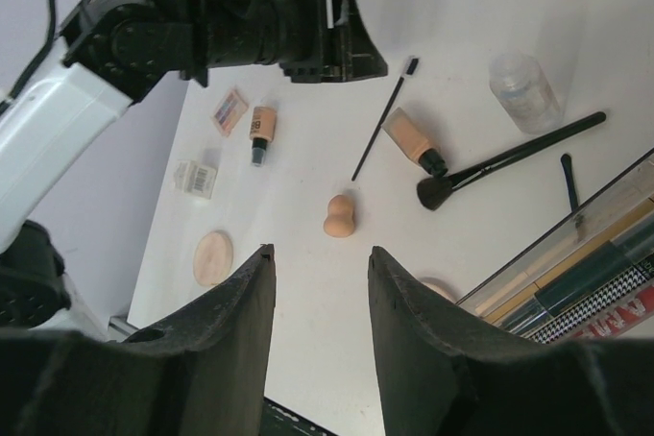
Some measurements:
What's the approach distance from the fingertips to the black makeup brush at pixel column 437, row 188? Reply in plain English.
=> 21.5 cm forward.
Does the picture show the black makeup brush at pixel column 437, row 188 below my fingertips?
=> No.
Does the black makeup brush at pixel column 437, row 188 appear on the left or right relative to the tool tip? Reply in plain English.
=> That's right.
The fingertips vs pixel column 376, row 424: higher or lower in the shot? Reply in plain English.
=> In the shot, the fingertips appear higher than pixel column 376, row 424.
